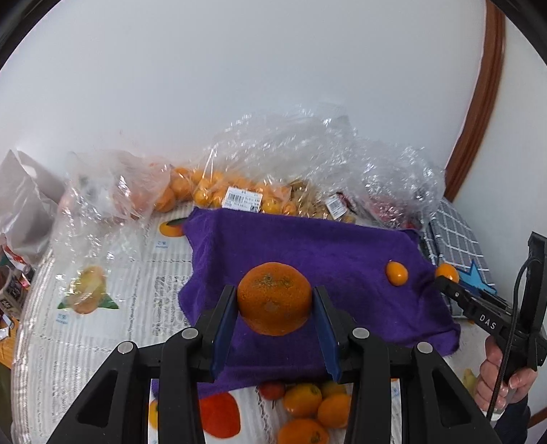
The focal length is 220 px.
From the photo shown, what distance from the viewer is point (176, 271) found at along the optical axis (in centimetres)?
24.1

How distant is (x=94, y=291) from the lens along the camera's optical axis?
0.183 m

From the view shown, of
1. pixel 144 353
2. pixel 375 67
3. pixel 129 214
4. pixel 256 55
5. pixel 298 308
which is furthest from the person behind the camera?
pixel 375 67

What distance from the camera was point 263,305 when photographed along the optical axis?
0.100 metres

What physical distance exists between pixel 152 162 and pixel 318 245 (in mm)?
325

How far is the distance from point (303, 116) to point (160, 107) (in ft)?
0.806

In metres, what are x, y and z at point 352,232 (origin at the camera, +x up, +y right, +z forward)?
(-0.015, 0.123, 0.330)

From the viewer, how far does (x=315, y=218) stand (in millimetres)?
321

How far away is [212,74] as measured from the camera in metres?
0.302

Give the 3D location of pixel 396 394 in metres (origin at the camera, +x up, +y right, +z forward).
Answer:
(-0.192, 0.140, 0.164)

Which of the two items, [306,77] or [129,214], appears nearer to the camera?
[129,214]

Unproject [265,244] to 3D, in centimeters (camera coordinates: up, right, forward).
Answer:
(-3.0, -1.0, 29.7)

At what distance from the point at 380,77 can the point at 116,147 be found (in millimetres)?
544

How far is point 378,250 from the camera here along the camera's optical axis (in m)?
0.336

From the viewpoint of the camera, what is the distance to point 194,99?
323 millimetres

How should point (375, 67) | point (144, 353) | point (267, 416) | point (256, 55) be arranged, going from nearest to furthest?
point (144, 353)
point (267, 416)
point (256, 55)
point (375, 67)

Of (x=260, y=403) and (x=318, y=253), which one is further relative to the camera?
(x=318, y=253)

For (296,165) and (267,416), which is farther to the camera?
(296,165)

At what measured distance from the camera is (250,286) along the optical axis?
0.106 metres

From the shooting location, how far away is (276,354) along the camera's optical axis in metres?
0.187

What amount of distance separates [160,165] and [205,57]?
19.7 centimetres

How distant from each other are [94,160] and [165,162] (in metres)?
0.154

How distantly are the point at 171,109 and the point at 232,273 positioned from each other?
11.71 inches
